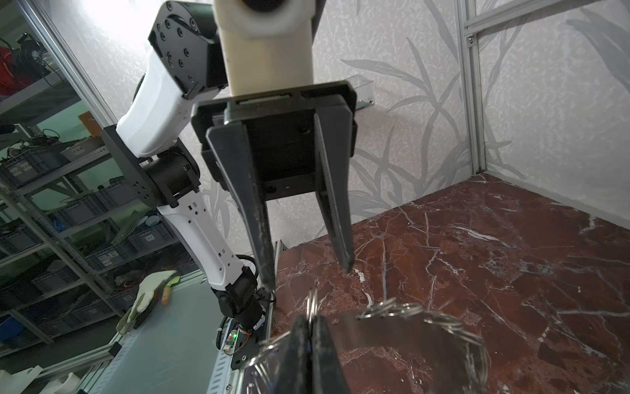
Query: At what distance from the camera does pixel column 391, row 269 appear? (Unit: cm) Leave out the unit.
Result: 52.1
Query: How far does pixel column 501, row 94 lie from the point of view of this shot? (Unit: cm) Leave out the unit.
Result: 58.8
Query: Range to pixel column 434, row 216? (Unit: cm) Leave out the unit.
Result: 61.3
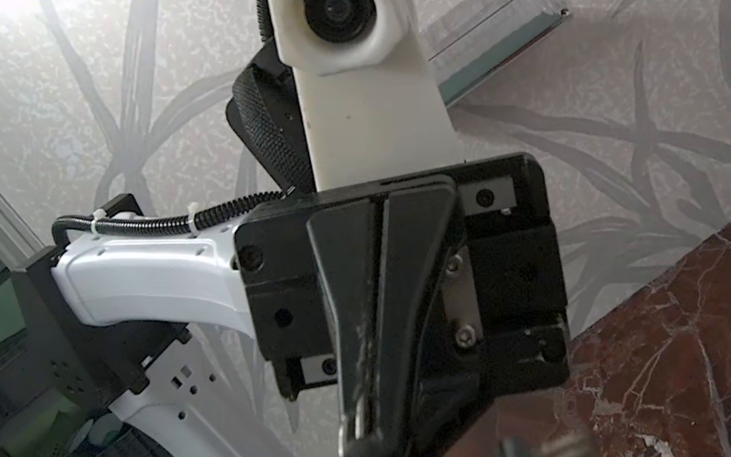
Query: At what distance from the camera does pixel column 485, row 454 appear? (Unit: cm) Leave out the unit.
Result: 66.9
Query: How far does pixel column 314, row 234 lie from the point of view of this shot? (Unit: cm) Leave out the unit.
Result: 17.2
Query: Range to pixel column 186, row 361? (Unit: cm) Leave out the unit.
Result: 50.2
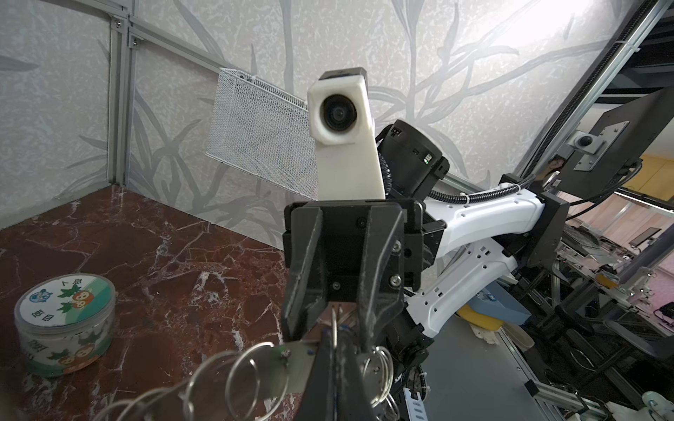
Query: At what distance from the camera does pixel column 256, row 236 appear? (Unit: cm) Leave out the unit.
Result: 75.2
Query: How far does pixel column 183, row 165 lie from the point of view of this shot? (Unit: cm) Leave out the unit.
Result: 66.5
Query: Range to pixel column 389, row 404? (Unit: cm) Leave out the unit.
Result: 44.1
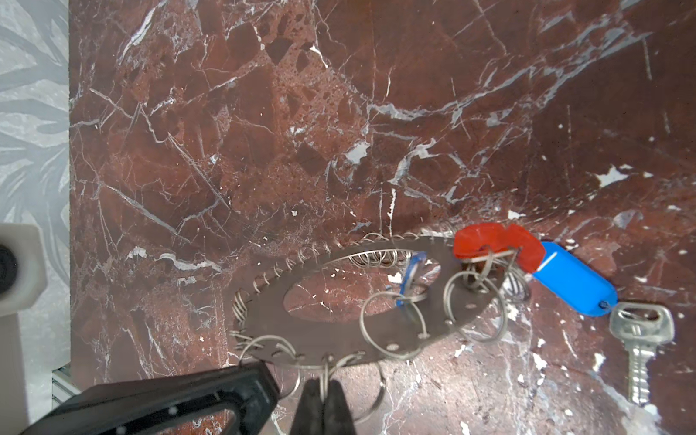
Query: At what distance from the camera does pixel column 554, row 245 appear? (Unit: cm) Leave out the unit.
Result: 19.1
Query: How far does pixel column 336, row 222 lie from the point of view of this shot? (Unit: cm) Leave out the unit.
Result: 25.5
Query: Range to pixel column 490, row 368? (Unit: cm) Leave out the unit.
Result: 20.6
